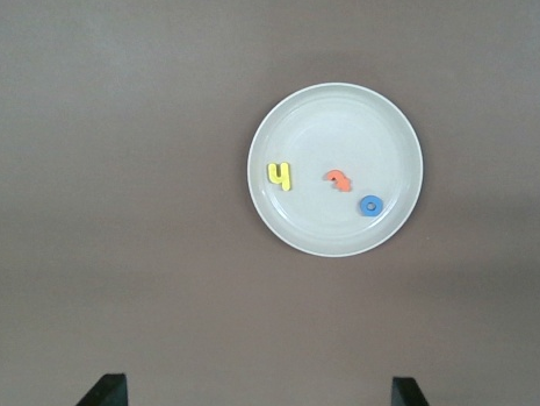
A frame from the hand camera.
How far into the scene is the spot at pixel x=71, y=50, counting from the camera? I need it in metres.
0.543 metres

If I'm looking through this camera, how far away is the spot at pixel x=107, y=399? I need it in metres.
0.133 metres

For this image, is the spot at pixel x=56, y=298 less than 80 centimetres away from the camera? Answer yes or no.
Yes

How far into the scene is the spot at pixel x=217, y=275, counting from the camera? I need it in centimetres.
57.9 centimetres

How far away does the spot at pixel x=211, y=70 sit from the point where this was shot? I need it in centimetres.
52.7 centimetres

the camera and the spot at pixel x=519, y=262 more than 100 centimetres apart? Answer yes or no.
No

